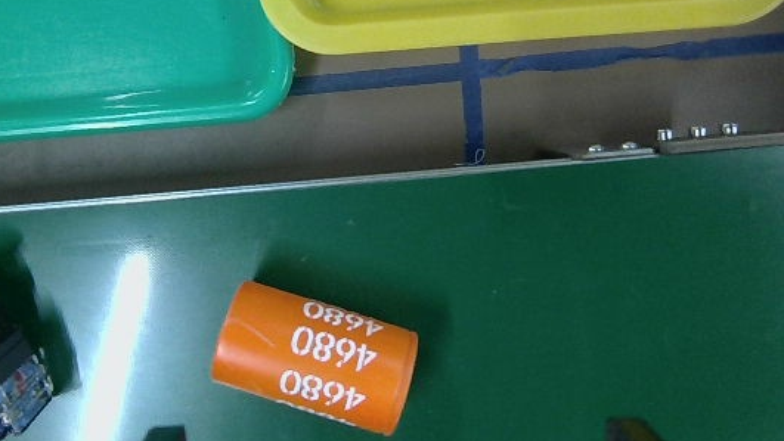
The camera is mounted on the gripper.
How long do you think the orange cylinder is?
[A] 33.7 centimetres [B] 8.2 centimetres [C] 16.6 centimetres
[B] 8.2 centimetres
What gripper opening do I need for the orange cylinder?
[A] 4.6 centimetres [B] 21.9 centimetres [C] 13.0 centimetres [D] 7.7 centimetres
[A] 4.6 centimetres
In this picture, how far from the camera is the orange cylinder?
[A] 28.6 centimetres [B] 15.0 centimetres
[A] 28.6 centimetres
